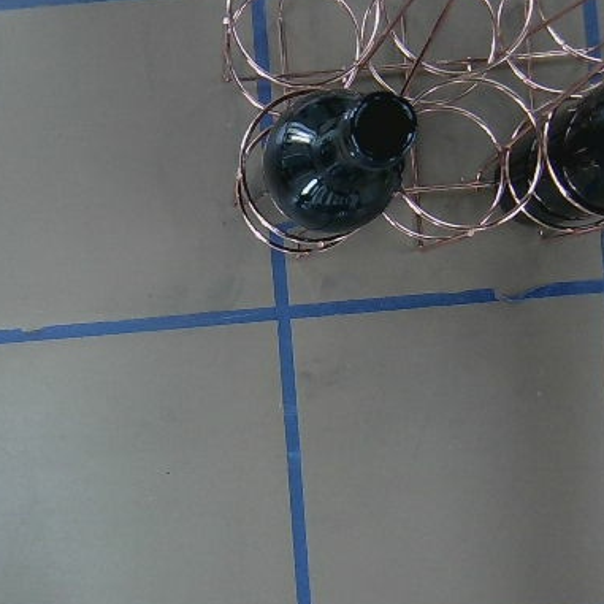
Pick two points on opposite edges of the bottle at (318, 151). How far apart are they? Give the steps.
Real size ~ 7.0 cm
Endpoints: (269, 136), (402, 178)
Size in the image = sqrt((402 - 269)**2 + (178 - 136)**2) = 139 px
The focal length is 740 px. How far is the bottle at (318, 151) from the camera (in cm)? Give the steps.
Distance = focal length * real size / size in the image = 740 * 7.0 / 139 = 37.3 cm
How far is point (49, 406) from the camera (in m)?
0.535
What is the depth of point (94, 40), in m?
0.524
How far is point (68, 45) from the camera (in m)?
0.524
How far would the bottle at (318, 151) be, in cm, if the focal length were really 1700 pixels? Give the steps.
Distance = focal length * real size / size in the image = 1700 * 7.0 / 139 = 85.6 cm
